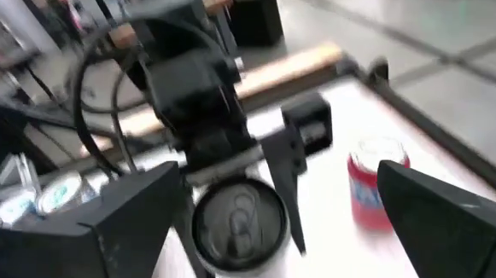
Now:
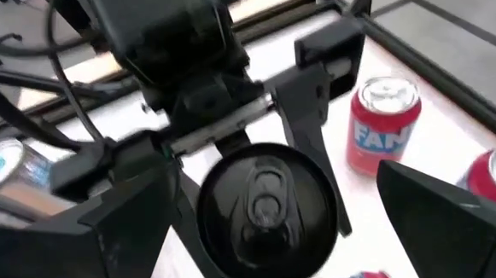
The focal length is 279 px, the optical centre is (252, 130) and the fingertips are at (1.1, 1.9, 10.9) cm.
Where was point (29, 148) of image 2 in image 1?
[86, 182]
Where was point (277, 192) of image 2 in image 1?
[247, 208]
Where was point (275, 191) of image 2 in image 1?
[246, 207]
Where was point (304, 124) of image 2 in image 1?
[280, 169]
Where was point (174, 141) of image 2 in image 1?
[188, 175]
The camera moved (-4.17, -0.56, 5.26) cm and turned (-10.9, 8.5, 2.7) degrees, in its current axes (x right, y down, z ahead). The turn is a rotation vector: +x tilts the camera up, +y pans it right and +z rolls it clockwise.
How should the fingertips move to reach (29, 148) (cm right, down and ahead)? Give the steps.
Same point in image 1: (86, 182)
Lens distortion: small
Without the rotation = (86, 182) rotated by (10.9, -8.5, -2.7) degrees = (30, 140)
Disparity in y = 140 − 148 = -8 px, too small to triangulate
Depth by eye ≈ 24.7 cm
Right of the camera ≈ -20.0 cm
Down from the camera ≈ 1.7 cm
Offset = (right, down, depth) − fingertips = (-20.0, 1.7, 24.7) − (1.1, 1.9, 10.9) = (-21.1, -0.2, 13.8) cm
Would the fingertips close on that exact spot? no
